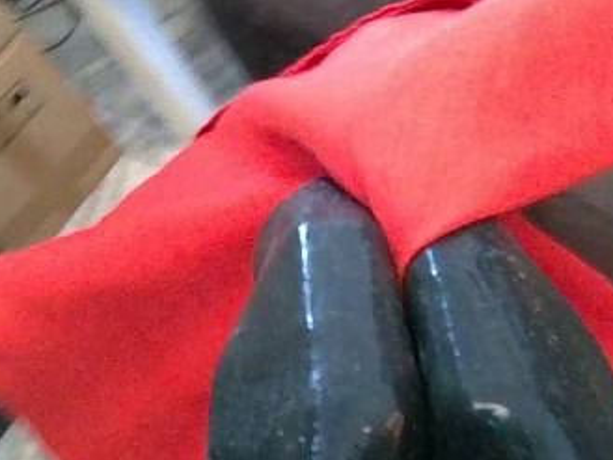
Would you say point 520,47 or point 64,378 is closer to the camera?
point 520,47

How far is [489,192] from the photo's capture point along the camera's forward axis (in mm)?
70

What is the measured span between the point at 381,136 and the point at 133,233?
2.00 inches

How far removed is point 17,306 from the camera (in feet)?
0.367

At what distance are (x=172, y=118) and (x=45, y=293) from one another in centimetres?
93.1

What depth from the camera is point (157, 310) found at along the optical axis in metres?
0.108

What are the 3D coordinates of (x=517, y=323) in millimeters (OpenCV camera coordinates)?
(17, 7, 60)

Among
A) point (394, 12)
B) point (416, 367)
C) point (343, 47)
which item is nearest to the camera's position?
point (416, 367)

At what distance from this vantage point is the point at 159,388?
4.25 inches

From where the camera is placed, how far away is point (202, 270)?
107 mm

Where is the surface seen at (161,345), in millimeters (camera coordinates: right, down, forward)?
(-21, 17, 108)

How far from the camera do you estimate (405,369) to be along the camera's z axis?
0.195 feet

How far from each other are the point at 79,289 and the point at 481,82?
0.066 metres

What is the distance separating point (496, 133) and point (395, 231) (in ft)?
0.049

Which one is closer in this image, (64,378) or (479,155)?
(479,155)

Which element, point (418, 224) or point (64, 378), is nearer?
point (418, 224)

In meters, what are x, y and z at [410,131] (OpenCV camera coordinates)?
(0.010, -0.010, 0.074)

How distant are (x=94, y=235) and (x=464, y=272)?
70 mm

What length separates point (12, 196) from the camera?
1.025 meters

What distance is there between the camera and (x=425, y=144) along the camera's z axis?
0.239 feet

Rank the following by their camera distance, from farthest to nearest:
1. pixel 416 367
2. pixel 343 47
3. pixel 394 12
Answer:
pixel 394 12 → pixel 343 47 → pixel 416 367

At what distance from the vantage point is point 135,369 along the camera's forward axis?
0.109m
